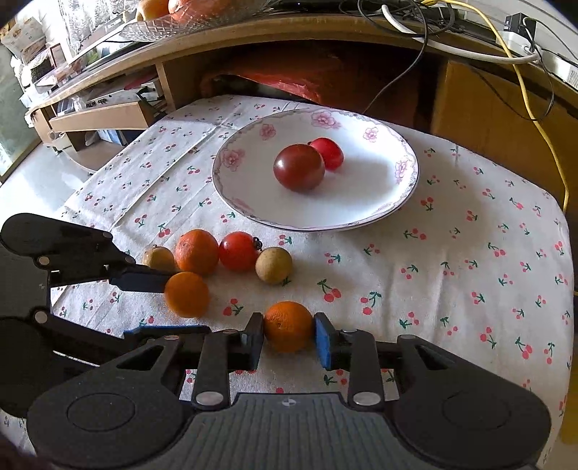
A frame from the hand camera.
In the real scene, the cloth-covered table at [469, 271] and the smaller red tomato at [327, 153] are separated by 15.7 cm, point to point.
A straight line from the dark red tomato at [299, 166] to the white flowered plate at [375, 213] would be 7.0 cm long.
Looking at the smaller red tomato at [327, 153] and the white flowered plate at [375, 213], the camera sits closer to the white flowered plate.
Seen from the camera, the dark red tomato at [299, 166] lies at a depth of 20.5 cm.
